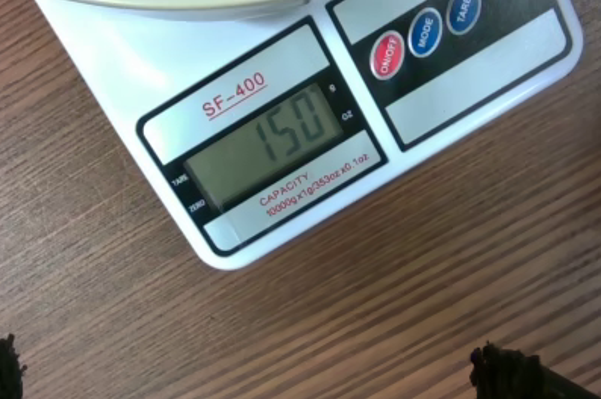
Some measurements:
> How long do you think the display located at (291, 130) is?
2.0 inches.
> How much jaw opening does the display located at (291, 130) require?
0.8 inches.
